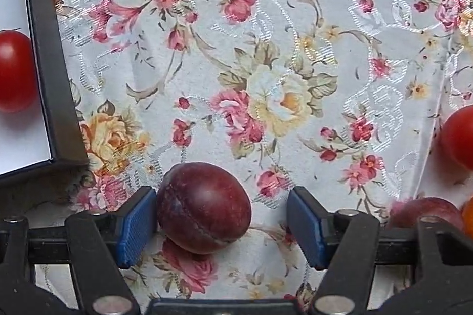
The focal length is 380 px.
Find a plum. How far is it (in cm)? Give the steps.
Location: (203, 207)
Edges: (160, 185), (245, 232)
Span in pixels = sqrt((245 - 160)**2 + (232 - 185)**2) = 97 px
Physical span ~ 3.7 cm
Distance from the camera = focal length * physical span / span in pixels = 380 * 3.7 / 97 = 14.5 cm
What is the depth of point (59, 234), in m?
0.091
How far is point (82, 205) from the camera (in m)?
0.159
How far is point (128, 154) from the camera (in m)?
0.163
